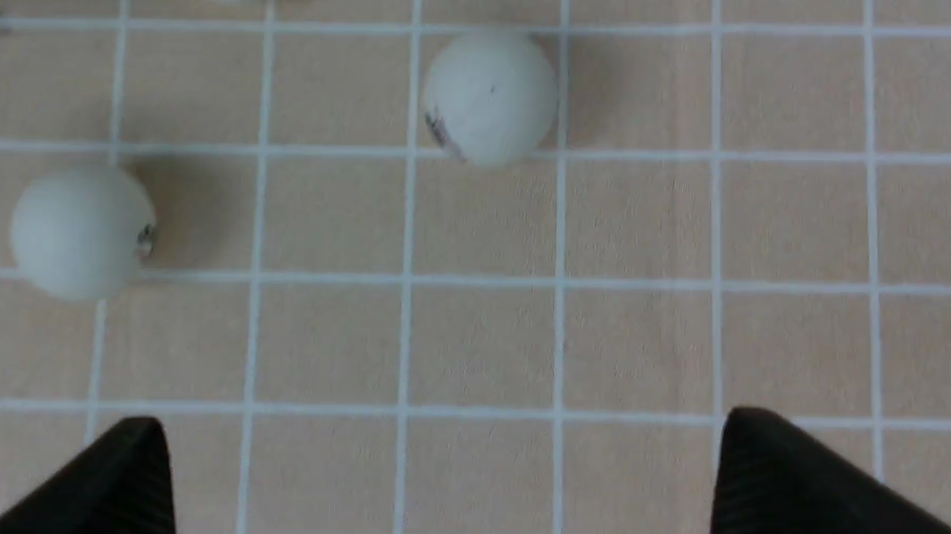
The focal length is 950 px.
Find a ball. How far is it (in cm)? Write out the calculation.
Location: (492, 88)
Opposite edges: (485, 165), (496, 32)
Apparent size = sqrt((496 - 485)^2 + (165 - 32)^2) = 133 px
Physical size: about 3.8 cm
Depth = focal length * physical size / apparent size = 950 * 3.8 / 133 = 27.1 cm
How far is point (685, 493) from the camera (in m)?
0.29
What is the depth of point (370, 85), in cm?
30.3
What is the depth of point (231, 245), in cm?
29.9
